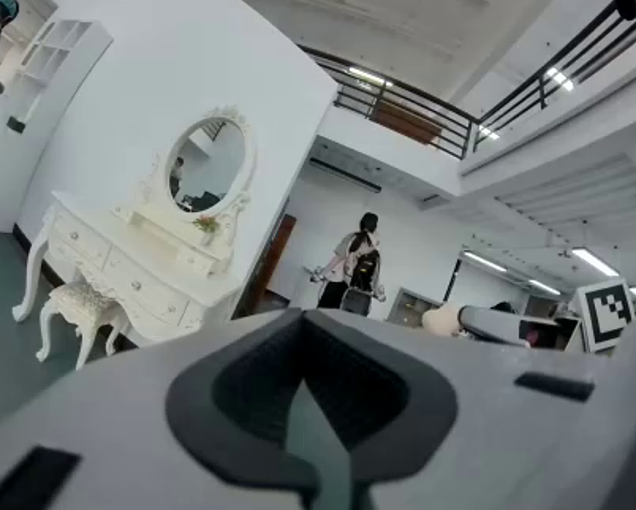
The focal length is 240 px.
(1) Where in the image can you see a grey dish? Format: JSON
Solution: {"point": null}
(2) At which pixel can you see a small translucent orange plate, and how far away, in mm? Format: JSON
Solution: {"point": null, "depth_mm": null}
(3) Locate the vanity and estimate the distance from the camera (mm). Format: JSON
Solution: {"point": [125, 266], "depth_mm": 773}
(4) Give the 3D distance separating the spot at pixel (157, 133) and the spot at pixel (206, 214). I need it in mm. Format: JSON
Solution: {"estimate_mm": 678}
